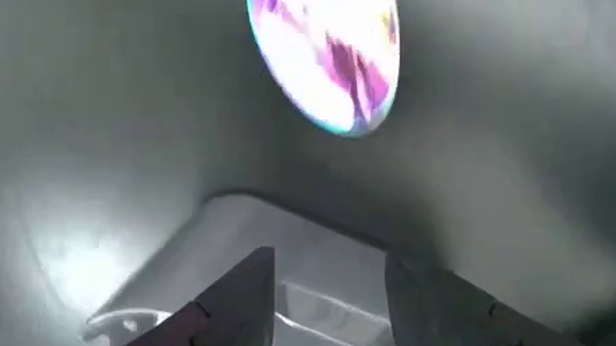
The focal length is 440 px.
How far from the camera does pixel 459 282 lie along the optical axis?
0.084 metres

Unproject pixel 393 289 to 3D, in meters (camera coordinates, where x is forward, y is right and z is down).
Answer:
(0.096, 0.019, 0.026)

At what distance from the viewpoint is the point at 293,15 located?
0.417 feet

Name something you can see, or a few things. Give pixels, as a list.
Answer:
- spoon bowl [325,39]

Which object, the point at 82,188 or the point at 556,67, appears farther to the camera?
the point at 82,188

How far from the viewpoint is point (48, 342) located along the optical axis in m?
0.226

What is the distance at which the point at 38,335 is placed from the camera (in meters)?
0.225

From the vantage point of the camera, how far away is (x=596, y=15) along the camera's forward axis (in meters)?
0.144

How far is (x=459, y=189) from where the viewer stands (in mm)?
171

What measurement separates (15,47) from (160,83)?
5.8 cm

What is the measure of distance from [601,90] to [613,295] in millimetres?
89

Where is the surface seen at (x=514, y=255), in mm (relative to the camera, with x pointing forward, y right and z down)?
(181, 84, 34)

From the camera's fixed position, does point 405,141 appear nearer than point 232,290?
No

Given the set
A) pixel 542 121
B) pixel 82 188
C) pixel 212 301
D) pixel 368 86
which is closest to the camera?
pixel 212 301

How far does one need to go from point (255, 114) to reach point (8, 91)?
0.330 ft

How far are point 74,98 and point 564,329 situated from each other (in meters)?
0.229

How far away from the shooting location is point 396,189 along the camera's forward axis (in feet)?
0.569

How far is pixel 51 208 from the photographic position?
19.0 centimetres
